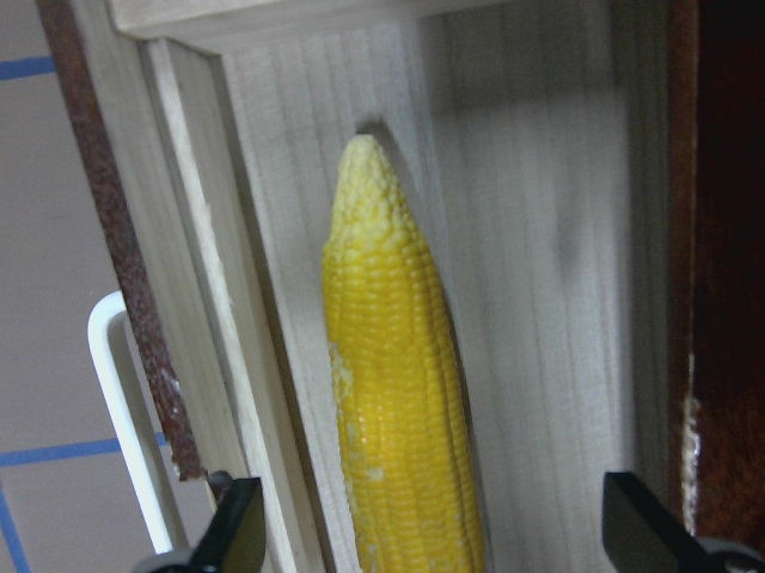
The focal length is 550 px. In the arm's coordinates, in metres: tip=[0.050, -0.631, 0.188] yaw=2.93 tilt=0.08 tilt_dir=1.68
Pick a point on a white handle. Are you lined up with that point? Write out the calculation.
White handle: at (121, 407)
Going straight down, the gripper lands at: (420, 441)
Gap right in the image ≈ -0.105 m
Gap up in the image ≈ 0.010 m
Image right, in the arm's axes = (cos(yaw), sin(yaw)) = (cos(2.93), sin(2.93)) = (-0.978, 0.210)
Image up, in the arm's axes = (-sin(yaw), cos(yaw)) = (-0.210, -0.978)
Move = gap right * image right + gap up * image up = -0.105 * (-0.978, 0.210) + 0.010 * (-0.210, -0.978) = (0.101, -0.032) m
New position = tip + move = (0.050, -0.631) + (0.101, -0.032) = (0.151, -0.663) m
Distance to move = sqrt(0.101^2 + (-0.032)^2) = 0.106 m
Lined up (within 0.02 m)? 0.106 >= 0.02, so no
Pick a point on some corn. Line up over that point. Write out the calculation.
Corn: at (401, 395)
Going straight down, the gripper lands at: (420, 441)
Gap right in the image ≈ -0.006 m
Gap up in the image ≈ 0.017 m
Image right, in the arm's axes = (cos(yaw), sin(yaw)) = (cos(2.93), sin(2.93)) = (-0.978, 0.210)
Image up, in the arm's axes = (-sin(yaw), cos(yaw)) = (-0.210, -0.978)
Move = gap right * image right + gap up * image up = -0.006 * (-0.978, 0.210) + 0.017 * (-0.210, -0.978) = (0.002, -0.018) m
New position = tip + move = (0.050, -0.631) + (0.002, -0.018) = (0.052, -0.649) m
Distance to move = sqrt(0.002^2 + (-0.018)^2) = 0.018 m
Lined up before the move (within 0.02 m)? 0.018 < 0.02, so yes
